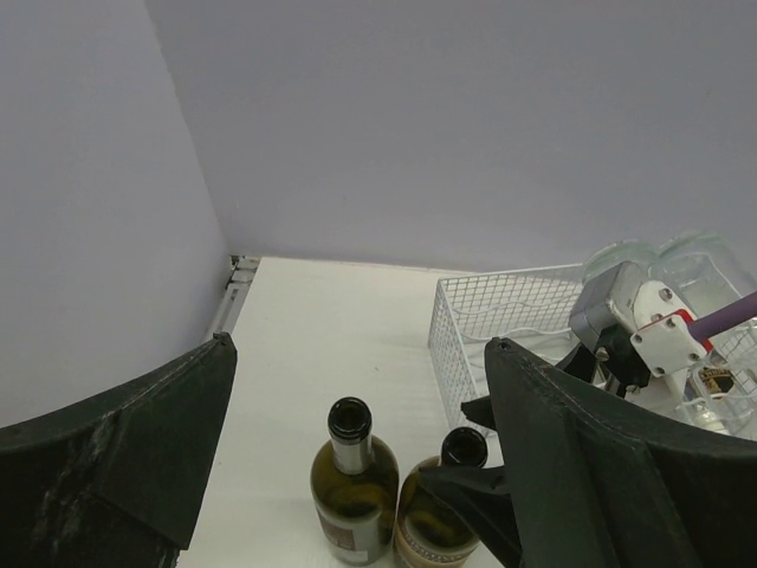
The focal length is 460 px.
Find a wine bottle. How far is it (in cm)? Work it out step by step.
Position in the image: (353, 473)
Endpoints: (311, 481), (398, 481)
Apparent size = 398 - 311 = 87 px
True size: about 7.0 cm
Distance from the camera = focal length * true size / apparent size = 460 * 7.0 / 87 = 37.0 cm
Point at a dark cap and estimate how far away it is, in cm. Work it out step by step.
Position in the image: (350, 420)
Endpoints: (350, 398), (350, 444)
Apparent size = 444 - 398 = 46 px
True size: about 2.9 cm
Distance from the camera = focal length * true size / apparent size = 460 * 2.9 / 46 = 29.0 cm
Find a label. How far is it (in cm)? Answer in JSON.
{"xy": [406, 549], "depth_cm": 39.2}
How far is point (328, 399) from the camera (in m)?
0.630
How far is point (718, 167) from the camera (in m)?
0.605
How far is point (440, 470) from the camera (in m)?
0.282
